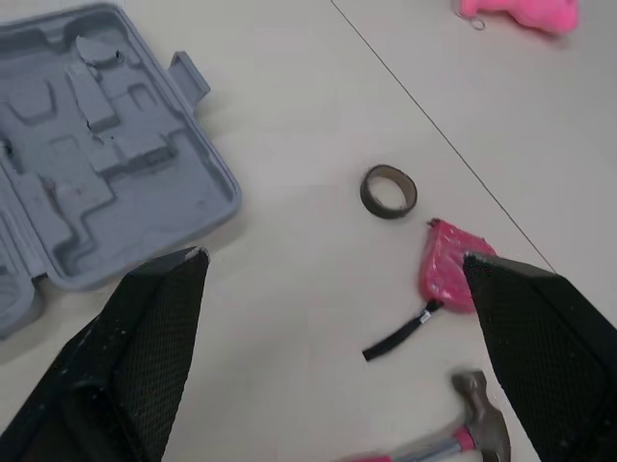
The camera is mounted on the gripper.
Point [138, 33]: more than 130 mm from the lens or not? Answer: Yes
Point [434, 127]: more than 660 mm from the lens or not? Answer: No
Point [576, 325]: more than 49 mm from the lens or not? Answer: Yes
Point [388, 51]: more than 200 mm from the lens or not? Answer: Yes
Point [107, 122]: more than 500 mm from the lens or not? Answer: No
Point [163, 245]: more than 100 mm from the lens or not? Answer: Yes
